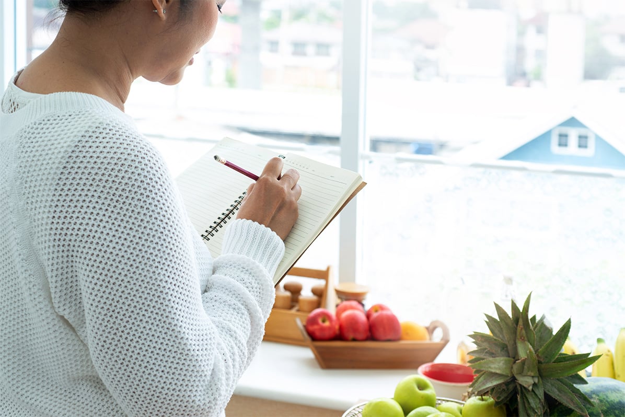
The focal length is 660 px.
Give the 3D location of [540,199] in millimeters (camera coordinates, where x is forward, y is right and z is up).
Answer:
(1689, 587, 24)

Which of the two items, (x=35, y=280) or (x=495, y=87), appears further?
(x=495, y=87)

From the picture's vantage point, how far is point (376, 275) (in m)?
1.87

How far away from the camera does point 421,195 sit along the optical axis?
1.80 m

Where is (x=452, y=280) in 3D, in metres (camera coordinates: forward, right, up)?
(1.78, 0.38, -0.20)

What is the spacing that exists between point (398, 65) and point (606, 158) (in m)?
0.58

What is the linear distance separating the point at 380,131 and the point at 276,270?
1.10 meters

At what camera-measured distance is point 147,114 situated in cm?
206

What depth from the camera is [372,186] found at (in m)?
1.85

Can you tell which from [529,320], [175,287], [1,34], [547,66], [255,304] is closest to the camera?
[175,287]

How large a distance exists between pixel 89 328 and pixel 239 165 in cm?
47

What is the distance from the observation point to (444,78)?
1.71 m

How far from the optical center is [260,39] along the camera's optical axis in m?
1.86

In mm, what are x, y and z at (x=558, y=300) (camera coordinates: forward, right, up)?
(1691, 634, -237)

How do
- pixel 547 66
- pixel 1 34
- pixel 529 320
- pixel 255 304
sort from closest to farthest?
pixel 255 304, pixel 529 320, pixel 547 66, pixel 1 34

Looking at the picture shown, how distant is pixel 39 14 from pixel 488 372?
1.86 metres

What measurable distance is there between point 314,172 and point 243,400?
0.89 metres

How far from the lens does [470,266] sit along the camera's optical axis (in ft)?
5.79

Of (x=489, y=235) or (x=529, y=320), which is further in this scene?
(x=489, y=235)

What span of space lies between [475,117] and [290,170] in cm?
95

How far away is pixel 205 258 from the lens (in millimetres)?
744

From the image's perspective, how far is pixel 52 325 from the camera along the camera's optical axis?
2.02 feet
